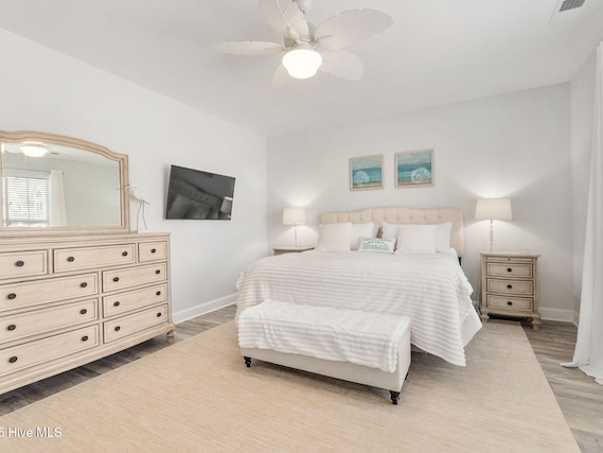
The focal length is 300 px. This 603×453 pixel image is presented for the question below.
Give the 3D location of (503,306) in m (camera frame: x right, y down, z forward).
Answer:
(2.41, 0.95, 3.58)

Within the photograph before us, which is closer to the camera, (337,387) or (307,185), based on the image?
(337,387)

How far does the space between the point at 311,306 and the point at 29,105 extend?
9.92 feet

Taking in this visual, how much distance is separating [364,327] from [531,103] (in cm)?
378

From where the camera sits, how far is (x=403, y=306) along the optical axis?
2.49 metres

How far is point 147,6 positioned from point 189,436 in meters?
2.91

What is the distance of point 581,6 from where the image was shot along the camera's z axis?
2306 mm

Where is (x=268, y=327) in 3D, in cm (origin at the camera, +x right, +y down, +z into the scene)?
(-26, 81, 244)

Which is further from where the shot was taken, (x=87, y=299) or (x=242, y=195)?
(x=242, y=195)

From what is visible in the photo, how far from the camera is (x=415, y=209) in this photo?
4.47 m

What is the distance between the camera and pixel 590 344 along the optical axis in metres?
2.42

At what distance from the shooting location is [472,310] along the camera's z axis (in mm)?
2568

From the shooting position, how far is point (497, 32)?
2.59 m

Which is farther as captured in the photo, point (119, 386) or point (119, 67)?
point (119, 67)

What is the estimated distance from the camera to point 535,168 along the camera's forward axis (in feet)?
12.6

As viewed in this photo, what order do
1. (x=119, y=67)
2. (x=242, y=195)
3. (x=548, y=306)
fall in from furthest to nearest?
(x=242, y=195), (x=548, y=306), (x=119, y=67)

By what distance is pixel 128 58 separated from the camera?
2.96m

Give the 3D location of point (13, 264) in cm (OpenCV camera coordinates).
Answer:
(-202, 27, 215)

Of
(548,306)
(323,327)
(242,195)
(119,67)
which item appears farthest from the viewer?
(242,195)

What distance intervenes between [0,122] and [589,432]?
4627 millimetres

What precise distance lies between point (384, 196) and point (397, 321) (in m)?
2.84

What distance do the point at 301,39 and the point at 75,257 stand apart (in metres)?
2.46

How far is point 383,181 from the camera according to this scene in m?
4.77
